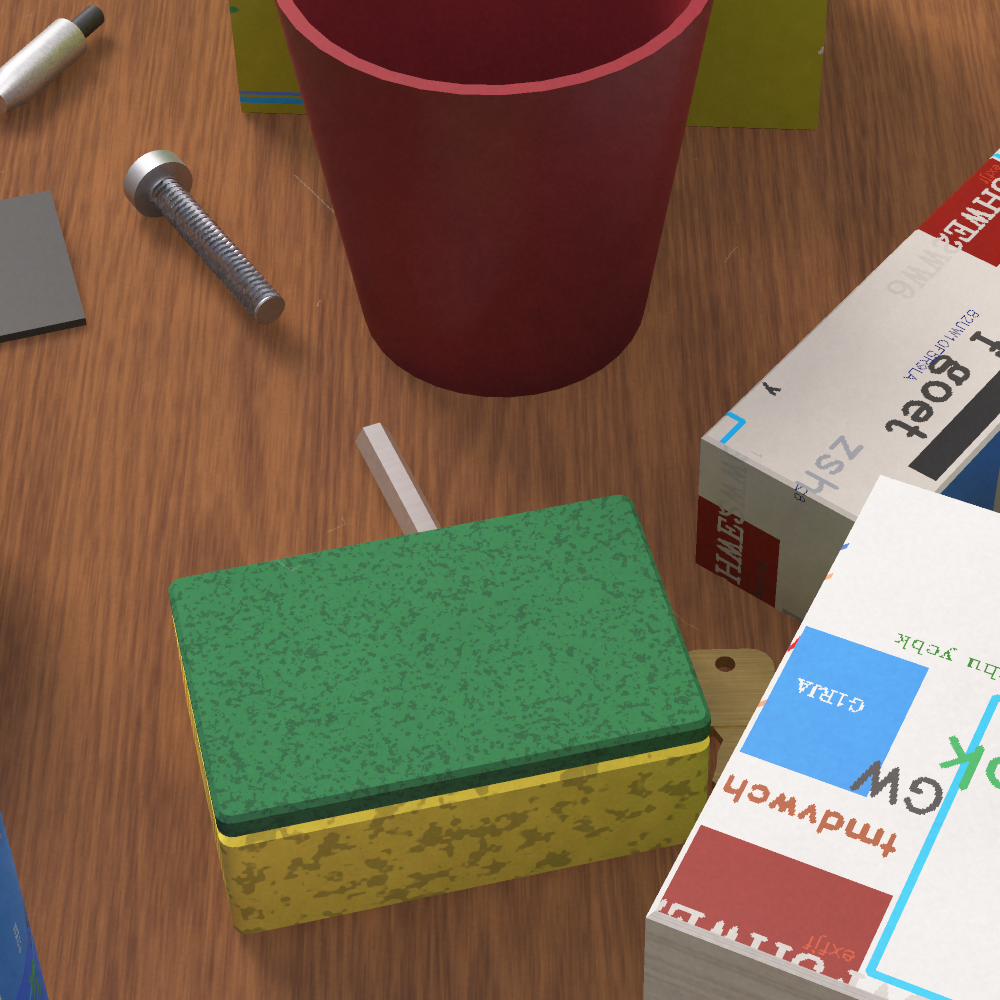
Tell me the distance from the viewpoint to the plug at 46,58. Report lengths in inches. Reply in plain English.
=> Looks like 26.8 inches.
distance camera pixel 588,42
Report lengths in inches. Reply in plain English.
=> 24.3 inches from the camera.
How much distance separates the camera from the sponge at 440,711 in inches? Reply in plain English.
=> Close to 20.0 inches.
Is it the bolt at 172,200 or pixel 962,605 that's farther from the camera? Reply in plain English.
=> the bolt at 172,200
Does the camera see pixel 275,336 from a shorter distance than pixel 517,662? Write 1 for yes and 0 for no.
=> 0
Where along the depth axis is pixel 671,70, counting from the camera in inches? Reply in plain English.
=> Maybe 21.7 inches.
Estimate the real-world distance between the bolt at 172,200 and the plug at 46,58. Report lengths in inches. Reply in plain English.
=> Around 2.6 inches, point to point.
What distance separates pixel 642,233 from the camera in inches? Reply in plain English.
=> About 23.2 inches.
